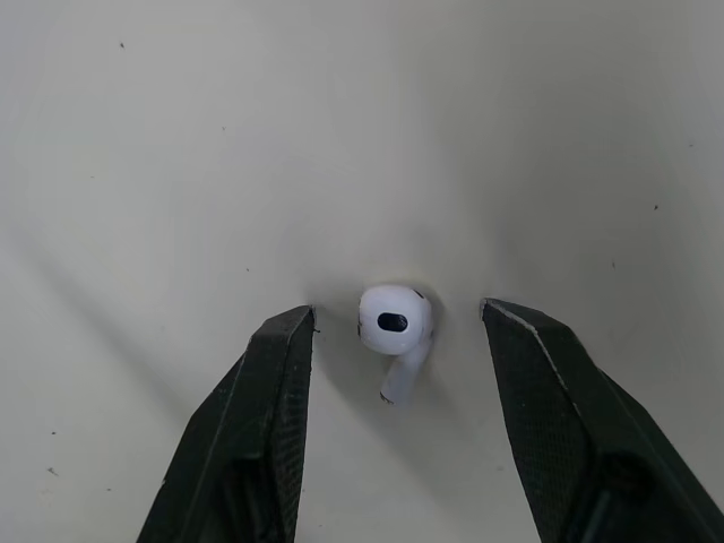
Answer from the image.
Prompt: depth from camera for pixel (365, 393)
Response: around 11.2 centimetres

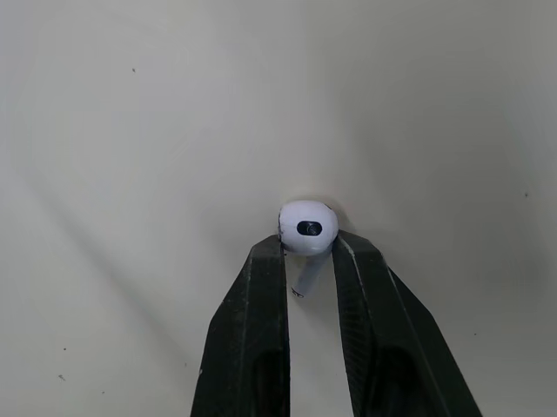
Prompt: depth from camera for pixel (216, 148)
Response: around 10.0 centimetres

